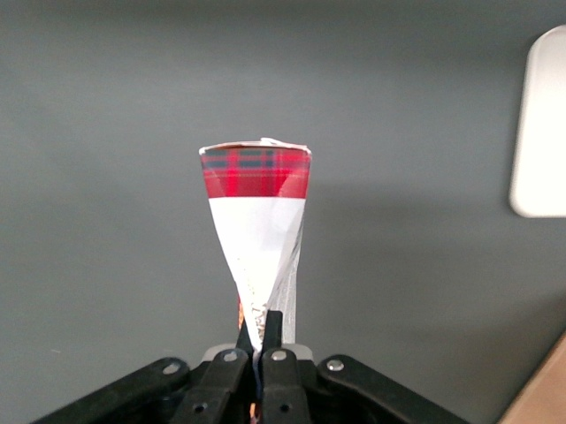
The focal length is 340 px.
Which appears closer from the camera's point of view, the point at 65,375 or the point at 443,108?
the point at 443,108

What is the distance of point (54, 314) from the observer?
0.607 meters

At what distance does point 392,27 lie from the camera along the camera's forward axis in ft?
1.570

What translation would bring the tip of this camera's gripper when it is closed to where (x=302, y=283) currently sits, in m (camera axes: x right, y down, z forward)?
(0.041, 0.061, 0.411)

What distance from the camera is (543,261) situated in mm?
548

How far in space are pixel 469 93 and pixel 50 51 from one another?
24.25 inches

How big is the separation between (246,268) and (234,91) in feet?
1.398

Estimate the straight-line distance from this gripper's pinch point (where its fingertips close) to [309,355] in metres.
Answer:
0.031

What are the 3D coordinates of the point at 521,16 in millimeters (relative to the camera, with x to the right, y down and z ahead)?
(323, -274, 468)

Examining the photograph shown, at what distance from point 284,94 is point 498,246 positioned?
0.414m

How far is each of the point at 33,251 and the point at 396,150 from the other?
621 millimetres

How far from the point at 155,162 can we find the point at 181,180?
5.0 cm

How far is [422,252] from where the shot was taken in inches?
21.78

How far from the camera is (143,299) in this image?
593 mm

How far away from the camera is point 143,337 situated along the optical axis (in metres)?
0.612

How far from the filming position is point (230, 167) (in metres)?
0.145

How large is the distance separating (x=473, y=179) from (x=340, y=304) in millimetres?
288

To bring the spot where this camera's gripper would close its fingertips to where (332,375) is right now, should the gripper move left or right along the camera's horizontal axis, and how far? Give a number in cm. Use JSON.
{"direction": "right", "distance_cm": 2.6}

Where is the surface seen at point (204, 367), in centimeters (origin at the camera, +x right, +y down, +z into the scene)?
(-2.8, 5.2, 11.8)

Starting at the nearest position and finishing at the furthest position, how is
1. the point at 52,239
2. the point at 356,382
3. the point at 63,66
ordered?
the point at 356,382 < the point at 63,66 < the point at 52,239

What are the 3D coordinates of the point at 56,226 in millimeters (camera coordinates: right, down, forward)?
(-382, 17, 567)

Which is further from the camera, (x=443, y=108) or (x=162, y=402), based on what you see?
(x=443, y=108)

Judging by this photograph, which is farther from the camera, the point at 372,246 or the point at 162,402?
the point at 372,246

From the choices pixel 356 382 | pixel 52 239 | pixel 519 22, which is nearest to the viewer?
pixel 356 382

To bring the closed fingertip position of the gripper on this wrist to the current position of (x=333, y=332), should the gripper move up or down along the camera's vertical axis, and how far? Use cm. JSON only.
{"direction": "down", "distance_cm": 14.9}

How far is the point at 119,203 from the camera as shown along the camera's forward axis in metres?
0.554

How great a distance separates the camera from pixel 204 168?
5.86 inches
